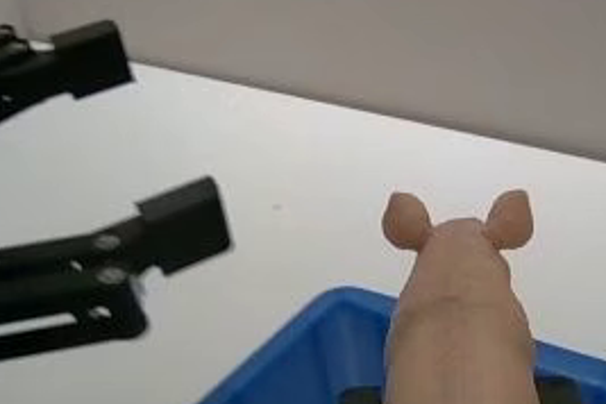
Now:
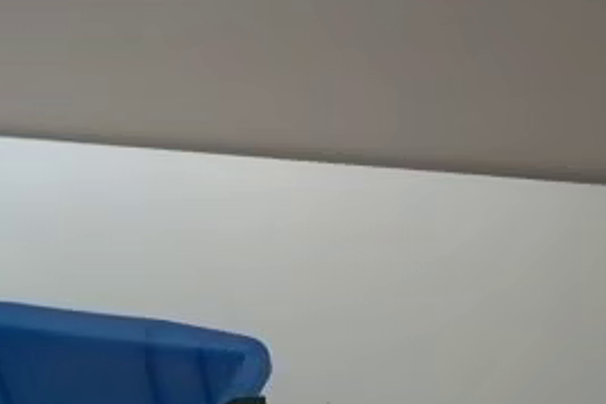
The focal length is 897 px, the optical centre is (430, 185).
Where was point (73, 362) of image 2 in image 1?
hidden
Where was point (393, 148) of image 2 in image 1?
out of view
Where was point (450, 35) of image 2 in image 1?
out of view
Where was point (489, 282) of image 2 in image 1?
out of view
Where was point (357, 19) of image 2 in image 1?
out of view
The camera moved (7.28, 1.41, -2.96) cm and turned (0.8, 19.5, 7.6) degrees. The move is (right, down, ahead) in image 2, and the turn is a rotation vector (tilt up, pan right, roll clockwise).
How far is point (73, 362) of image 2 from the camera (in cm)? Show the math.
In image 1: hidden, so can't triangulate
Estimated depth ≈ 36.5 cm
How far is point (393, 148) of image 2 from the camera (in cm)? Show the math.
In image 1: out of view, so can't triangulate
Estimated depth ≈ 60.4 cm
